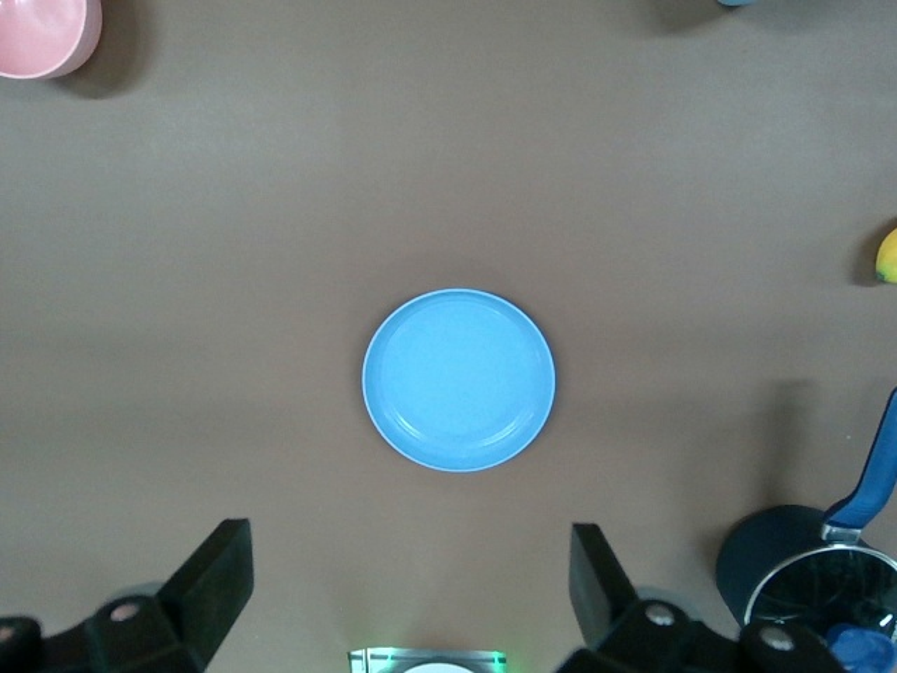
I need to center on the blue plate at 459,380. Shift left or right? right
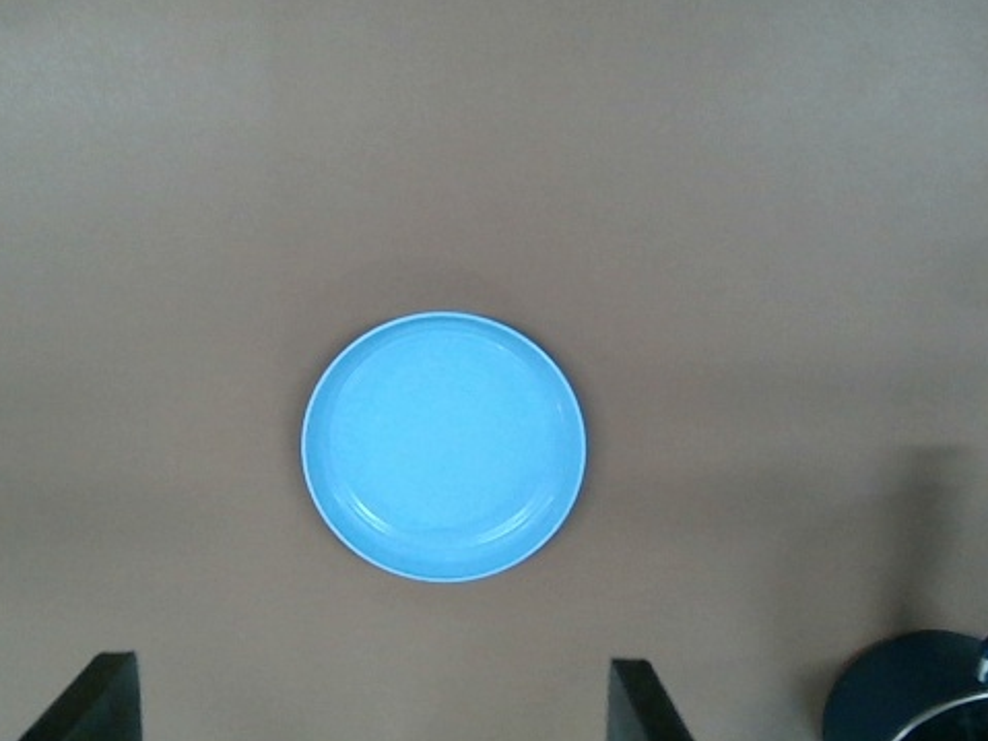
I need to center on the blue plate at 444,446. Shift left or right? right
